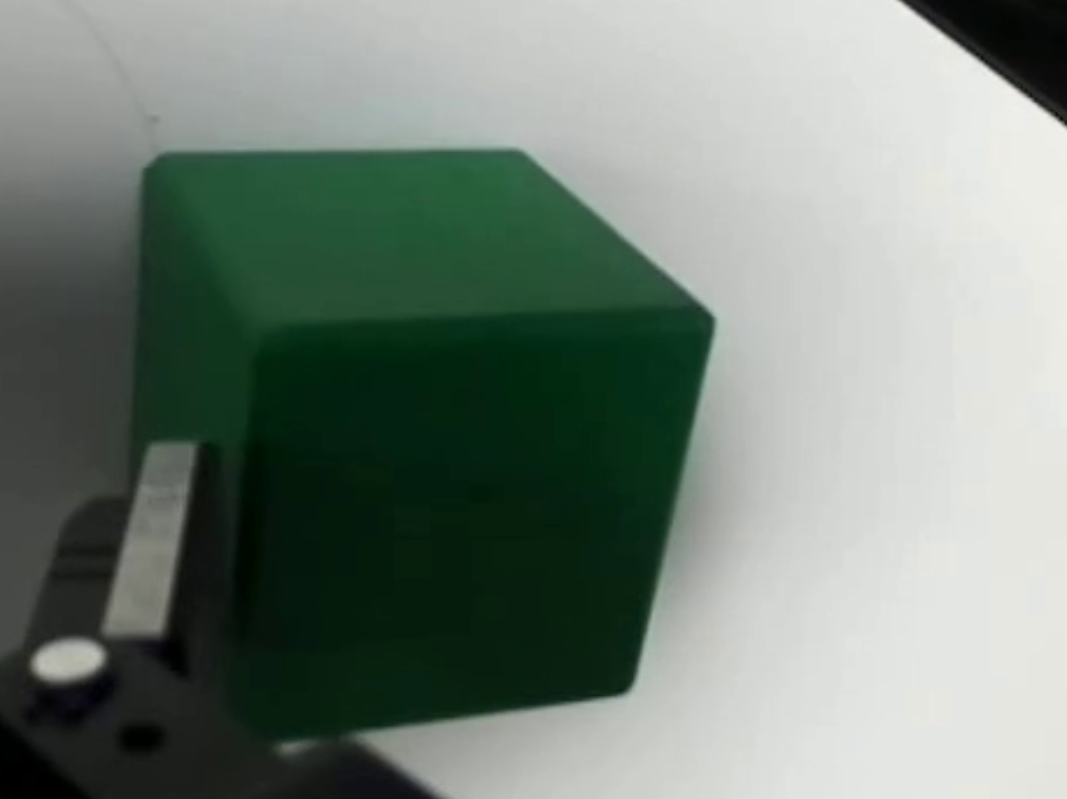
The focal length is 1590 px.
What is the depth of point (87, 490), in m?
0.210
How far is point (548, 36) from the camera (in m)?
0.203
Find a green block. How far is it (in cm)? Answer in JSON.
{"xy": [474, 511], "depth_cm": 16.7}
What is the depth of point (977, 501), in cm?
26.7
